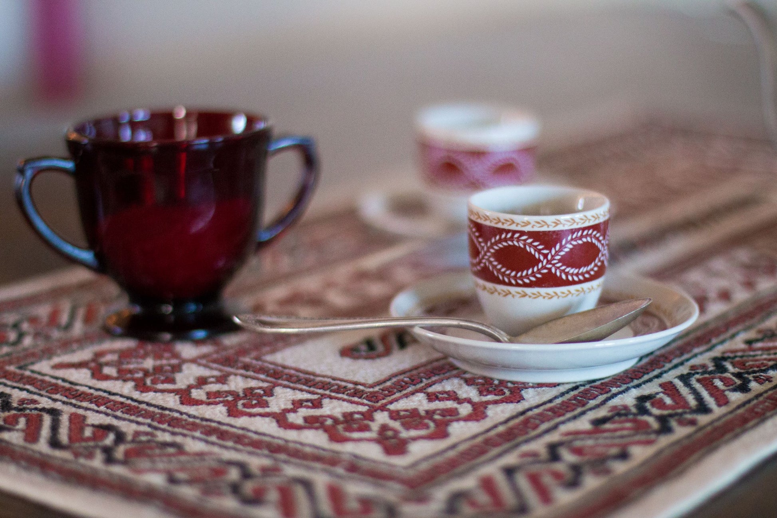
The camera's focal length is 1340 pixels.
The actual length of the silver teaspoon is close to 0.153 metres.
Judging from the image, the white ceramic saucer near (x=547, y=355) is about 0.110 metres long.
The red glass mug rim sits 0.585 metres from the camera.
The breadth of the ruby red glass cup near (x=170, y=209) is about 0.110 metres.
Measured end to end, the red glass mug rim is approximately 0.088 metres.
